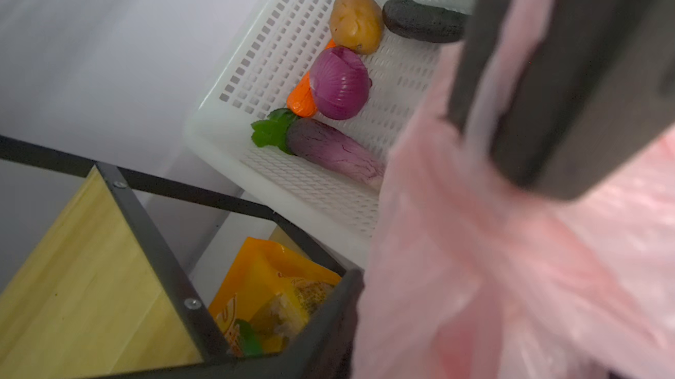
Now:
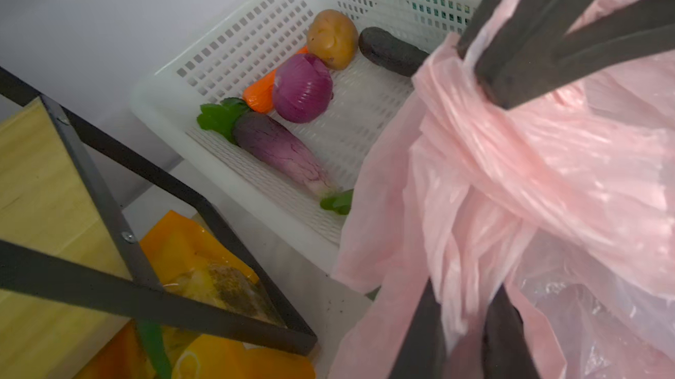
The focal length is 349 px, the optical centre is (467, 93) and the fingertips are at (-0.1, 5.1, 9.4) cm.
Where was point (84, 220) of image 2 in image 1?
[150, 294]
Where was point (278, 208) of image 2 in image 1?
[337, 225]
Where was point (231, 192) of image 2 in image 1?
[292, 216]
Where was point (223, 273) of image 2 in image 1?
[308, 290]
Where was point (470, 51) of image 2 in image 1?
[473, 124]
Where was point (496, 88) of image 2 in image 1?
[540, 187]
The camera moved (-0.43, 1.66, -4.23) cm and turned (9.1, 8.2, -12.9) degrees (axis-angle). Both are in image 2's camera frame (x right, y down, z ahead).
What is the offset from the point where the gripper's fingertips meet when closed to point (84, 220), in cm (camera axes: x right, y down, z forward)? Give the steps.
Same point in image 1: (150, 294)
Lens distortion: small
Corrected for the turn = (150, 294) rotated by (-9.1, -8.2, 12.9) degrees = (-59, 313)
Disparity in x = -59 − 84 = -143 px
Pixels from centre = -59 − 467 = -526 px
Depth = (focal length × move right − pixels from centre × move ahead) ÷ disparity = (349 × (-0.43) − (-526) × (-4.23)) ÷ (-143) = (-150.07 − 2224.98) ÷ (-143) = -2375.05 ÷ (-143) = 16.6 cm
Right of the camera ≈ -18.3 cm
Down from the camera ≈ 5.7 cm
From the fingertips = (right, down, depth) − fingertips = (-18.3, 5.7, 16.6) − (-0.1, 5.1, 9.4) = (-18.2, 0.6, 7.2) cm
Between the fingers? no
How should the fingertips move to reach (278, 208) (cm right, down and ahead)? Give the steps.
Same point in image 1: (337, 225)
Lens distortion: small
Corrected for the turn = (337, 225) rotated by (-9.1, -8.2, 12.9) degrees = (226, 261)
Disparity in y = 261 − 208 = 53 px
Pixels from centre = 261 − 93 = 168 px
Depth = (focal length × move down − pixels from centre × move ahead) ÷ disparity = (349 × 1.66 − 168 × (-4.23)) ÷ 53 = (579.34 − (-710.64)) ÷ 53 = 1289.98 ÷ 53 = 24.3 cm
Right of the camera ≈ -13.2 cm
Down from the camera ≈ 7.5 cm
From the fingertips = (right, down, depth) − fingertips = (-13.2, 7.5, 24.3) − (-0.1, 5.1, 9.4) = (-13.1, 2.4, 14.9) cm
Between the fingers? no
